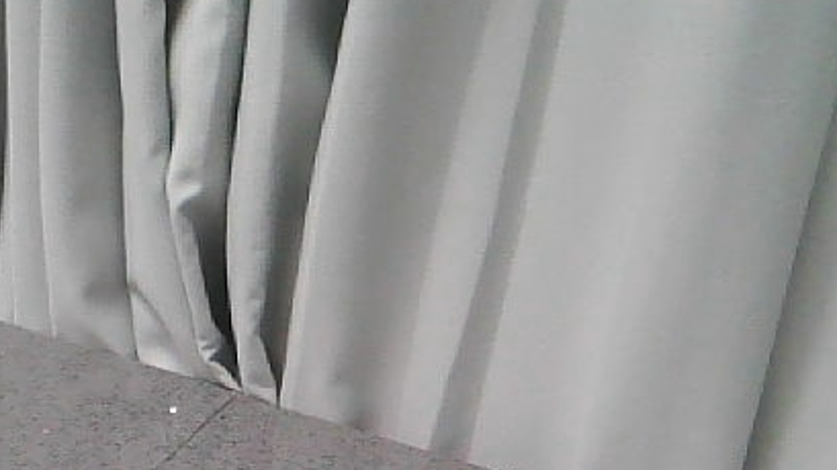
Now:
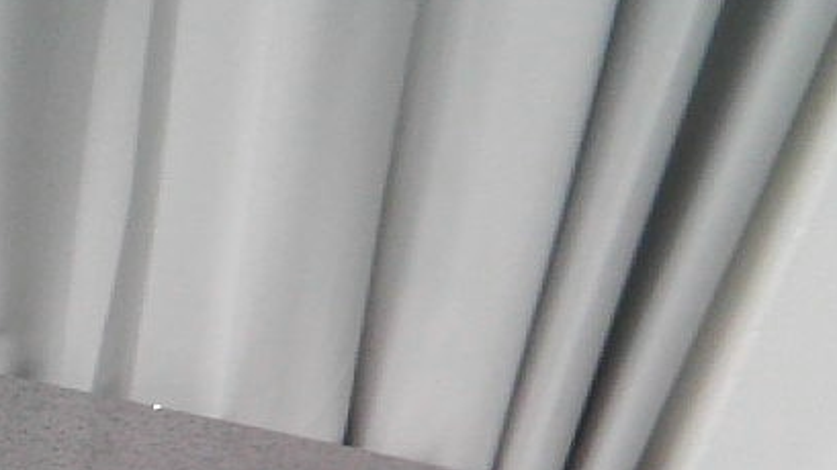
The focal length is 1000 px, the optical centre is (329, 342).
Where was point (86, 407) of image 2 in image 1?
[427, 466]
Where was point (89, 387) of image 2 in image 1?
[427, 445]
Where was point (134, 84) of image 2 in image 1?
[507, 112]
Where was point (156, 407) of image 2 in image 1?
out of view
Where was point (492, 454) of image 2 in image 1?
out of view
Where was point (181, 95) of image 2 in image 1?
[558, 123]
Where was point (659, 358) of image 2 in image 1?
out of view
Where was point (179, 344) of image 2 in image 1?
[530, 405]
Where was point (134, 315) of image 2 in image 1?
[481, 370]
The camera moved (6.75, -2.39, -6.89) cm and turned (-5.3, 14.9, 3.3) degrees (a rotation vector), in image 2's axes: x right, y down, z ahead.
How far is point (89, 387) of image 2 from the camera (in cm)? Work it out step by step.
In image 1: (427, 445)
Lens distortion: small
With the camera's turn undone = (427, 445) rotated by (5.3, -14.9, -3.3) degrees = (168, 354)
Shift in x = 168 - 89 = 79 px
Pixels from centre = 168 - 329 = -161 px
Depth = (focal length * move right - pixels from centre * move ahead) / shift = (1000 * 6.75 - (-161) * (-6.89)) / 79 = (6750 - 1109.29) / 79 = 5640.71 / 79 = 71.4 cm
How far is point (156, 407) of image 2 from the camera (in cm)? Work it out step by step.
In image 1: out of view, so can't triangulate
Depth: about 71.3 cm
